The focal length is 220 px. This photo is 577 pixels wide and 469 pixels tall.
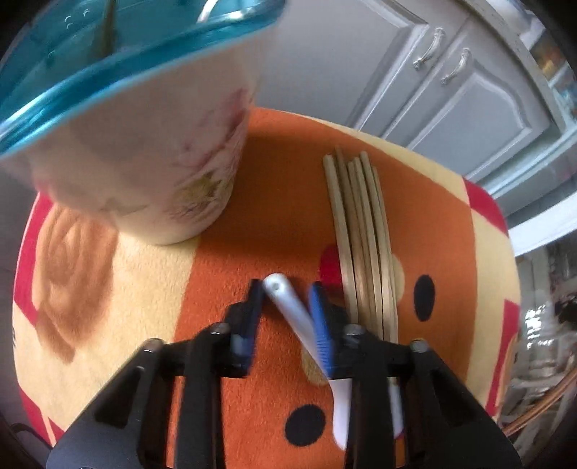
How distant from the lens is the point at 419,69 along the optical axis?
0.27 meters

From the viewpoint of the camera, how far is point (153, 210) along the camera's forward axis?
0.07 meters

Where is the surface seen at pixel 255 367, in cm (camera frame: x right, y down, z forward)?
(-1.7, 7.4, 10.9)

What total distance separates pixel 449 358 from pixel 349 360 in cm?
14.8

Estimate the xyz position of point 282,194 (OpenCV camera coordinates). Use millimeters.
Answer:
(-2, -28, 148)

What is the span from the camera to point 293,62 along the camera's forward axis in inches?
12.25

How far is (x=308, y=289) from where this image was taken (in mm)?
130

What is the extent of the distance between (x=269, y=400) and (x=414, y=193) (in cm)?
19.8

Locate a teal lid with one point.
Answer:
[139, 65]

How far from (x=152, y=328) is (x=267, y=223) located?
9.6 centimetres

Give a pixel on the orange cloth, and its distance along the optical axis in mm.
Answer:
(281,223), 141 mm

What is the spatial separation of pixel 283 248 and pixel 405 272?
93 mm

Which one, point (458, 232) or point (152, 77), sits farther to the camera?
point (458, 232)

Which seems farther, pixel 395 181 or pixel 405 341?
pixel 395 181

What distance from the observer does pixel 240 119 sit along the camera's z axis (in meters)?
0.07

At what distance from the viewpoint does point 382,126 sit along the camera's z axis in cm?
43.3

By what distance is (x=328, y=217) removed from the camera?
0.489ft

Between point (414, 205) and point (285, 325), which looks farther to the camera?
point (414, 205)

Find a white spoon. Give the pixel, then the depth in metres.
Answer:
(294,313), 0.116 metres

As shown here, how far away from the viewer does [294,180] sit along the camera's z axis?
0.504 feet
